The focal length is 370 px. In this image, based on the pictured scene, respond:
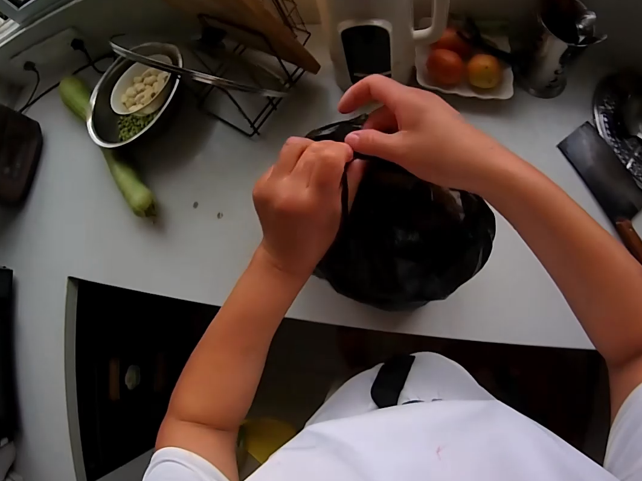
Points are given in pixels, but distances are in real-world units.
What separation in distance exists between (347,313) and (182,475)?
355 mm

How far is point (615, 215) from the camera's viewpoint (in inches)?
20.02

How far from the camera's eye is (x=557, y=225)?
0.226 metres

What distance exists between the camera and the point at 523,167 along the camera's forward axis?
9.14 inches

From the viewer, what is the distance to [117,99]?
0.696 m

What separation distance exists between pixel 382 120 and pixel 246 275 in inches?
7.32

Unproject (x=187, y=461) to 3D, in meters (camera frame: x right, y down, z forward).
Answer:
(-0.121, 0.186, 0.265)

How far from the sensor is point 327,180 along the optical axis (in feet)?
0.875

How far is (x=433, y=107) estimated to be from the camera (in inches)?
9.90

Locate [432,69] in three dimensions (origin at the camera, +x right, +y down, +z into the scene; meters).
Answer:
(0.185, -0.301, 0.577)

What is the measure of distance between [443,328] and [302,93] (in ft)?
1.578

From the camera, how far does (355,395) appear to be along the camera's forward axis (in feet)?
1.302

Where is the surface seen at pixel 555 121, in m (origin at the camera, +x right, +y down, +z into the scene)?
(0.425, -0.232, 0.564)

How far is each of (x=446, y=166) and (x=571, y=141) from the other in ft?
1.618

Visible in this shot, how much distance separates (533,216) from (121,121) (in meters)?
0.840

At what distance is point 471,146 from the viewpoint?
23.5 cm

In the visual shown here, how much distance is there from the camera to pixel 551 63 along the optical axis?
0.498 m
